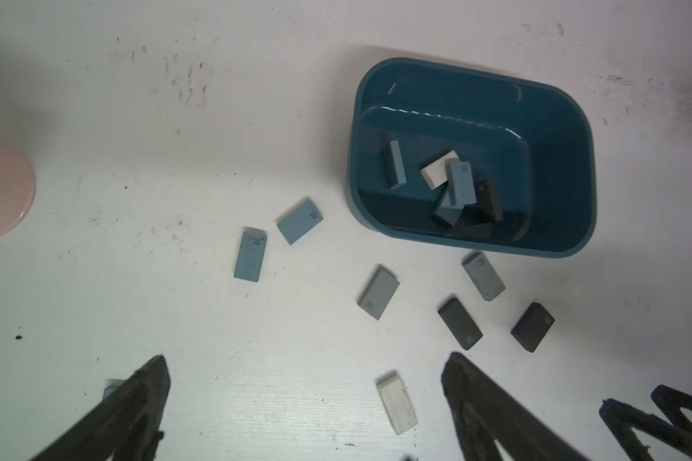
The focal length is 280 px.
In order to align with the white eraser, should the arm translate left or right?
Right!

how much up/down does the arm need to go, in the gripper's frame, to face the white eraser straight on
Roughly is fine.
It's 19 cm down.

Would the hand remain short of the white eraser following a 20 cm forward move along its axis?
No

